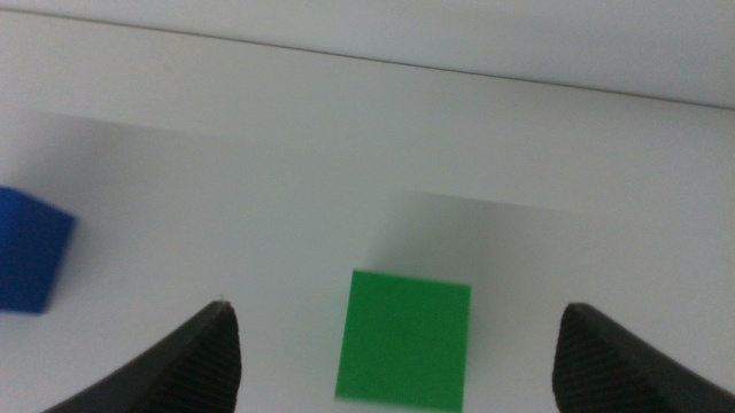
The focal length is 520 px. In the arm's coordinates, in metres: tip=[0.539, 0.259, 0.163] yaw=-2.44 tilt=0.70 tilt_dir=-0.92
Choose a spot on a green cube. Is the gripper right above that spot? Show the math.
Green cube: pixel (404, 340)
Going straight down, the gripper lands at: (371, 370)
Offset right in the picture ≈ 0.014 m
Offset up in the picture ≈ 0.012 m
Picture right, in the arm's axes = (cos(yaw), sin(yaw)) = (cos(-2.44), sin(-2.44)) = (-0.764, -0.645)
Picture up, in the arm's axes = (-sin(yaw), cos(yaw)) = (0.645, -0.764)
Move = offset right · picture right + offset up · picture up = 0.014 · (-0.764, -0.645) + 0.012 · (0.645, -0.764) = (-0.003, -0.018) m
Target = tip + move = (0.539, 0.259) + (-0.003, -0.018) = (0.536, 0.241) m
Length of the move = √((-0.003)² + (-0.018)²) = 0.018 m
Lined up (within 0.02 m)? 0.018 < 0.02, so yes
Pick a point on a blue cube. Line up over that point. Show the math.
Blue cube: pixel (32, 252)
Going straight down, the gripper lands at: (371, 370)
Offset right in the picture ≈ -0.154 m
Offset up in the picture ≈ 0.052 m
Picture right, in the arm's axes = (cos(yaw), sin(yaw)) = (cos(-2.44), sin(-2.44)) = (-0.764, -0.645)
Picture up, in the arm's axes = (-sin(yaw), cos(yaw)) = (0.645, -0.764)
Move = offset right · picture right + offset up · picture up = -0.154 · (-0.764, -0.645) + 0.052 · (0.645, -0.764) = (0.151, 0.060) m
Target = tip + move = (0.539, 0.259) + (0.151, 0.060) = (0.690, 0.319) m
Length of the move = √(0.151² + 0.060²) = 0.162 m
Already lined up (within 0.02 m)? 0.162 ≥ 0.02, so no
